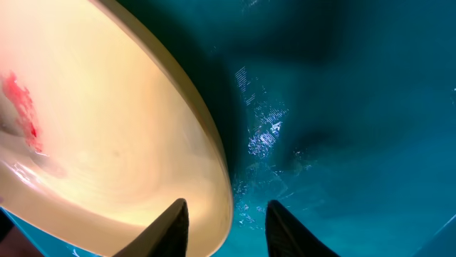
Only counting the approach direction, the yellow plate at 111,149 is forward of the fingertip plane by 3.6 centimeters.
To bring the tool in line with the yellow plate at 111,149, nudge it left.
